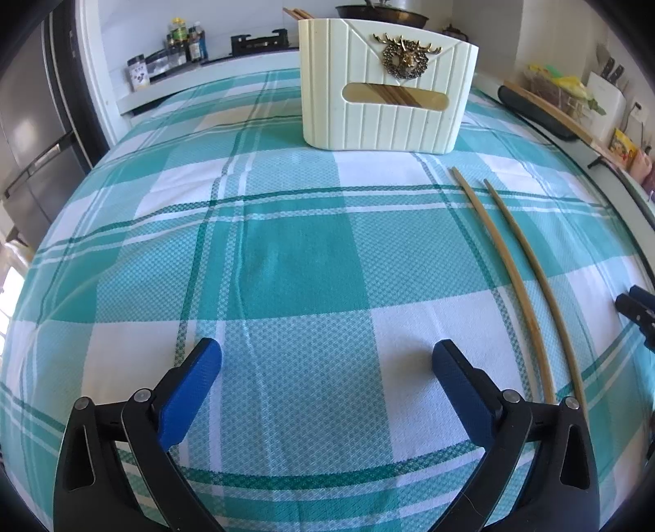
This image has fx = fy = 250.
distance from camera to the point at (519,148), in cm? 26
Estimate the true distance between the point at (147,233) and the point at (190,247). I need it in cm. 5
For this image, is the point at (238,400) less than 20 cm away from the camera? Yes
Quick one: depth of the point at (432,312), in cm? 12
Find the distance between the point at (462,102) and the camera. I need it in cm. 17
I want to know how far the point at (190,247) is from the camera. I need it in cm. 15
